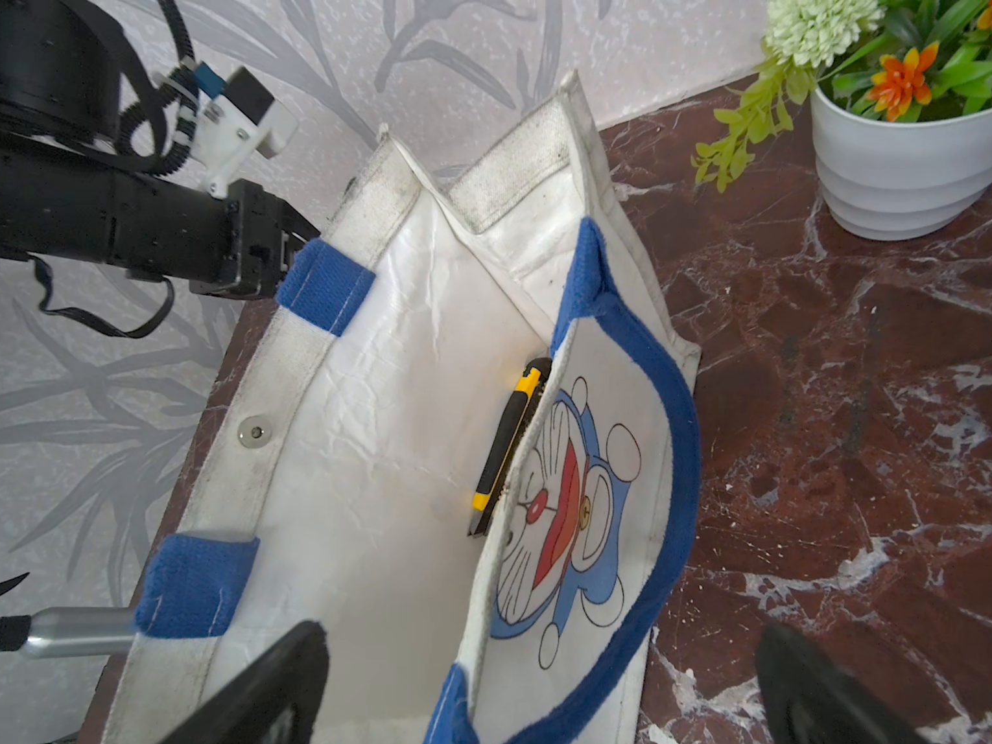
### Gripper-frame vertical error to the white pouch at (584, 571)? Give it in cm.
down: 14

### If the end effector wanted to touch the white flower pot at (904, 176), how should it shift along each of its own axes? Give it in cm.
right: 22, then up: 8, then forward: 23

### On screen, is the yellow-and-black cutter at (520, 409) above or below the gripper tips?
above

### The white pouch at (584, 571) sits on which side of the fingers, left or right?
right

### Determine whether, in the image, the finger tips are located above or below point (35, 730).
above

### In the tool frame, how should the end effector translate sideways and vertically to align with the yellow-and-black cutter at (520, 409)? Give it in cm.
left: 2, then down: 9

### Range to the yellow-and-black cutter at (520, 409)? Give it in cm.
38

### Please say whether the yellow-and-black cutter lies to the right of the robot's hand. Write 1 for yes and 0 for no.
0

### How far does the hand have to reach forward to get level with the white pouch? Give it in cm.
14

